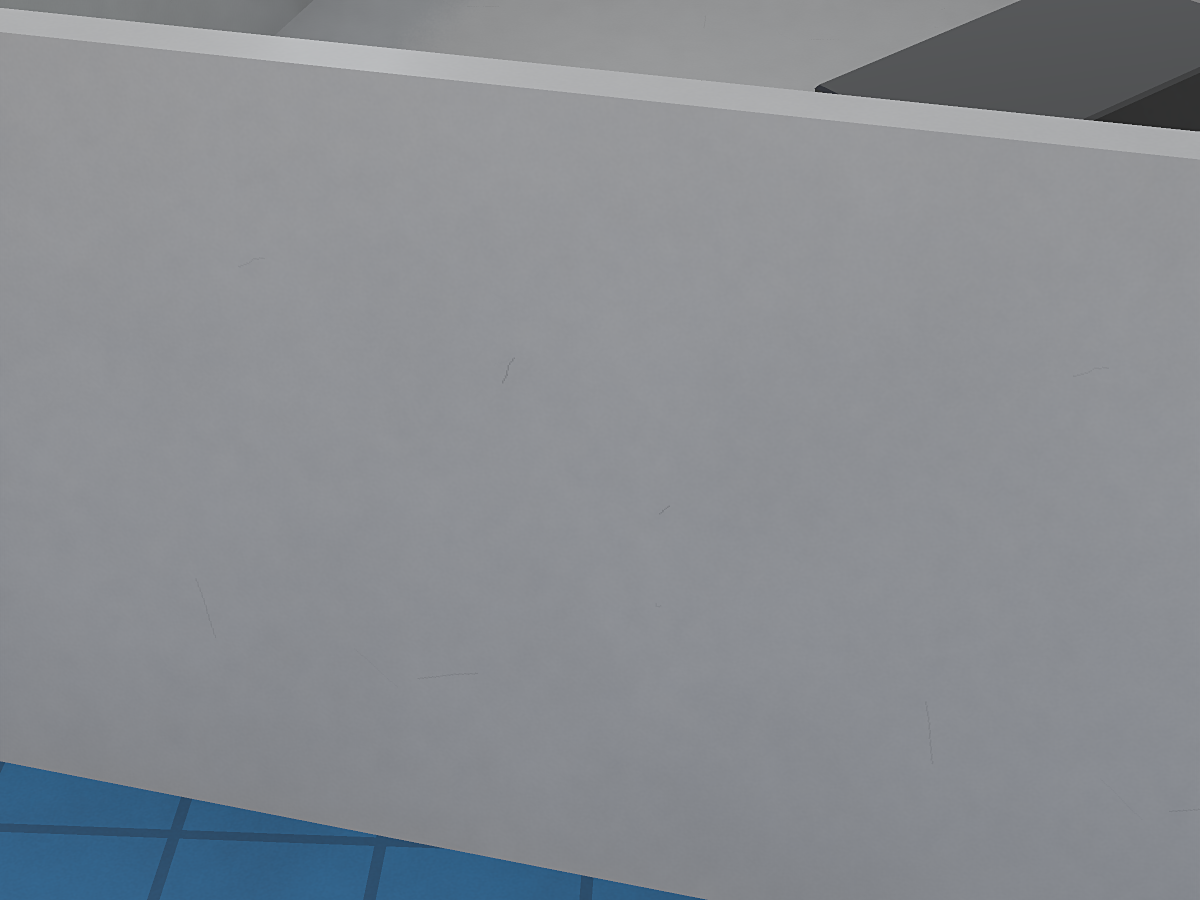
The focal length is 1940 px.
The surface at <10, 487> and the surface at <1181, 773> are 22.7 cm apart.
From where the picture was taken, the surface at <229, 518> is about 36.9 cm away.
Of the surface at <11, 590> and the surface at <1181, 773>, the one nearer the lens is the surface at <1181, 773>.
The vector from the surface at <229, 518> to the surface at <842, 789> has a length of 12.7 cm.
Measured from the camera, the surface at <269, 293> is 33.8 cm away.
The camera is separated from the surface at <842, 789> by 36.5 cm.
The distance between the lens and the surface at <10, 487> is 37.9 cm.
